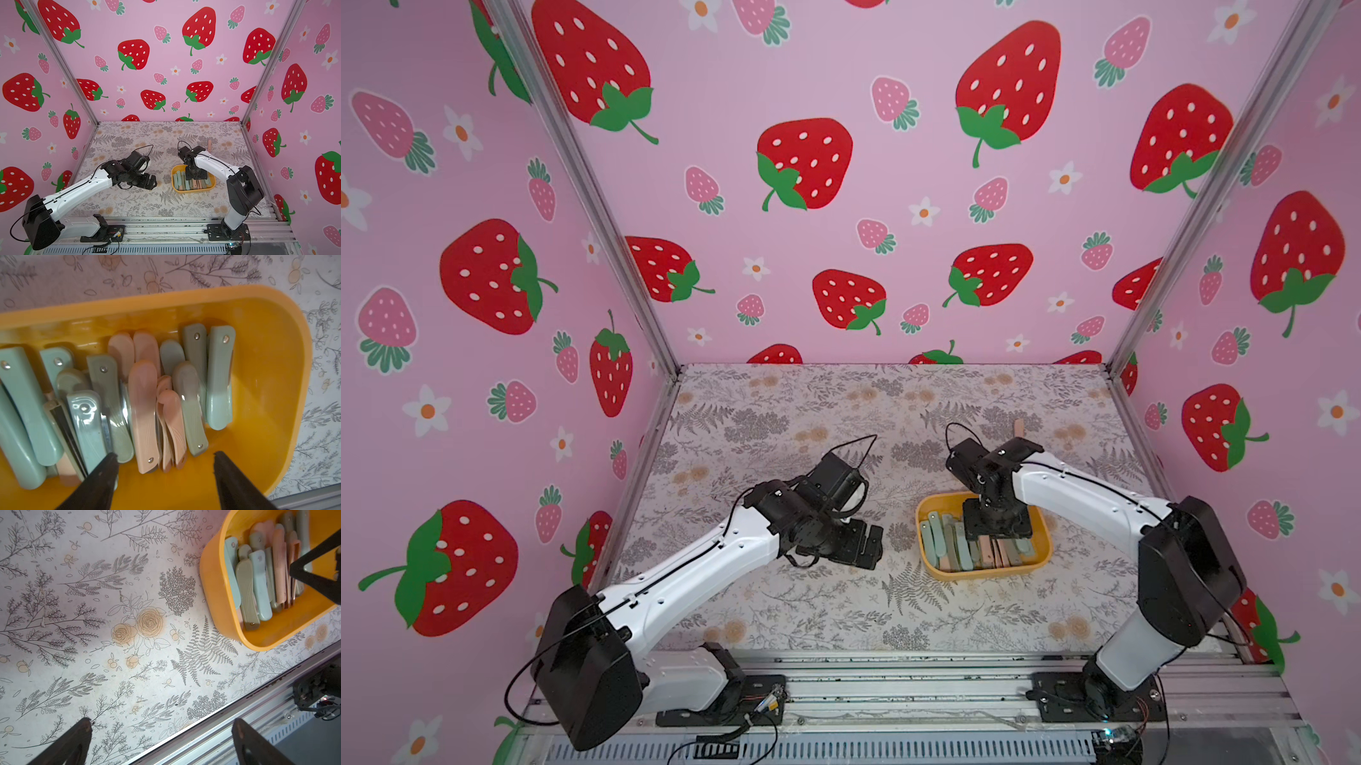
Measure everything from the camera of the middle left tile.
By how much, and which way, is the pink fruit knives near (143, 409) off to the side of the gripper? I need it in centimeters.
2.0 centimeters left

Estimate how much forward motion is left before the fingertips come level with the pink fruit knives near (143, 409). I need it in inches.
1.5 inches

